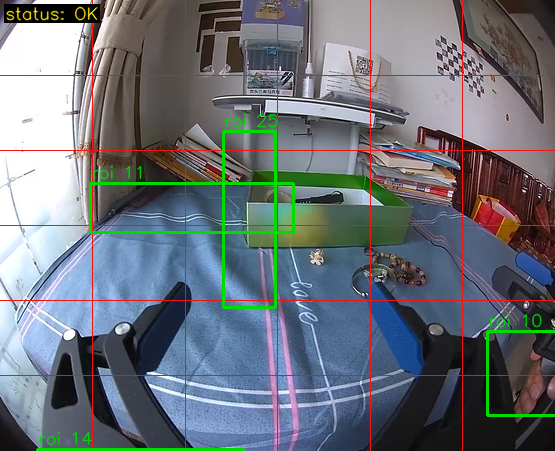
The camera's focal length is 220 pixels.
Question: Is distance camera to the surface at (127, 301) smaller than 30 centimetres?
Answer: Yes.

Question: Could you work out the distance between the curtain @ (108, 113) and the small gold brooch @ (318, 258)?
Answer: 48.5 centimetres.

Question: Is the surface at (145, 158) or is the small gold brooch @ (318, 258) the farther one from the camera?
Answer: The surface at (145, 158).

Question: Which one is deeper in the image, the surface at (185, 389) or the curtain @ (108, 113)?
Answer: The curtain @ (108, 113).

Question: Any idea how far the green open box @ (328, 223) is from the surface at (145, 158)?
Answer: 54.0 centimetres.

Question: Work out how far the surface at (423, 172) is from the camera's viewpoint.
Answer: 50.9 centimetres.

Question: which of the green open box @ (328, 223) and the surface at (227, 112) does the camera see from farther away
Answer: The surface at (227, 112).

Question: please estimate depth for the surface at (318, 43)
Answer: 54.5 centimetres.

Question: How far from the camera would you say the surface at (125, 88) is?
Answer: 31.5 centimetres.

